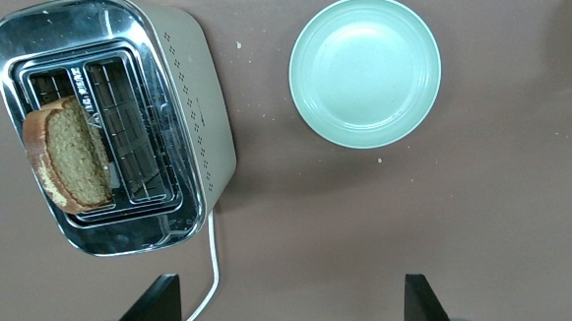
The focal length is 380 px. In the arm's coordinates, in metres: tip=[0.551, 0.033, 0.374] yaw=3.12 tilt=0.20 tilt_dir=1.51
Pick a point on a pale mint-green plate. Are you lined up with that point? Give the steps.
Pale mint-green plate: at (366, 69)
Going straight down, the gripper lands at: (312, 107)
Error right in the image ≈ 0.074 m
Error up in the image ≈ 0.049 m
Image right, in the arm's axes = (cos(yaw), sin(yaw)) = (cos(3.12), sin(3.12)) = (-1.000, 0.022)
Image up, in the arm's axes = (-sin(yaw), cos(yaw)) = (-0.022, -1.000)
Move = error right × image right + error up × image up = 0.074 × (-1.000, 0.022) + 0.049 × (-0.022, -1.000) = (-0.075, -0.047) m
New position = tip + move = (0.551, 0.033) + (-0.075, -0.047) = (0.476, -0.014) m
Distance to move = √((-0.075)² + (-0.047)²) = 0.089 m
Lined up (within 0.02 m)? 0.089 ≥ 0.02, so no
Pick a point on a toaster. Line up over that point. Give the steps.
Toaster: at (134, 60)
Going straight down, the gripper lands at: (312, 107)
Error right in the image ≈ -0.153 m
Error up in the image ≈ 0.081 m
Image right, in the arm's axes = (cos(yaw), sin(yaw)) = (cos(3.12), sin(3.12)) = (-1.000, 0.022)
Image up, in the arm's axes = (-sin(yaw), cos(yaw)) = (-0.022, -1.000)
Move = error right × image right + error up × image up = -0.153 × (-1.000, 0.022) + 0.081 × (-0.022, -1.000) = (0.151, -0.084) m
New position = tip + move = (0.551, 0.033) + (0.151, -0.084) = (0.702, -0.051) m
Distance to move = √(0.151² + (-0.084)²) = 0.173 m
Lined up already (within 0.02 m)? 0.173 ≥ 0.02, so no
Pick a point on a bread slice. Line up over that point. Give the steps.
Bread slice: at (66, 154)
Going straight down, the gripper lands at: (312, 107)
Error right in the image ≈ -0.215 m
Error up in the image ≈ 0.002 m
Image right, in the arm's axes = (cos(yaw), sin(yaw)) = (cos(3.12), sin(3.12)) = (-1.000, 0.022)
Image up, in the arm's axes = (-sin(yaw), cos(yaw)) = (-0.022, -1.000)
Move = error right × image right + error up × image up = -0.215 × (-1.000, 0.022) + 0.002 × (-0.022, -1.000) = (0.215, -0.007) m
New position = tip + move = (0.551, 0.033) + (0.215, -0.007) = (0.766, 0.026) m
Distance to move = √(0.215² + (-0.007)²) = 0.215 m
Lined up already (within 0.02 m)? 0.215 ≥ 0.02, so no
